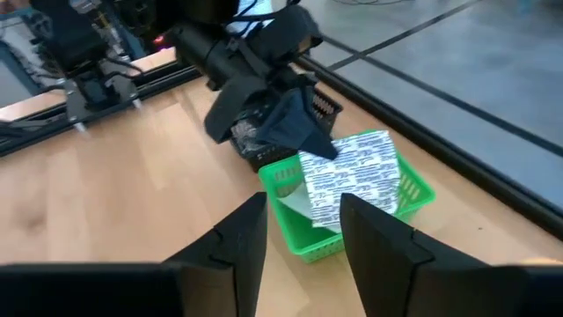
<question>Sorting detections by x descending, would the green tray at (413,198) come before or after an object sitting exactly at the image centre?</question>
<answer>before</answer>
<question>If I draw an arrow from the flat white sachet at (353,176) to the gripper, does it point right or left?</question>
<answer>left</answer>
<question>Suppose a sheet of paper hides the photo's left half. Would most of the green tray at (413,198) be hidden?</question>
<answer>no</answer>
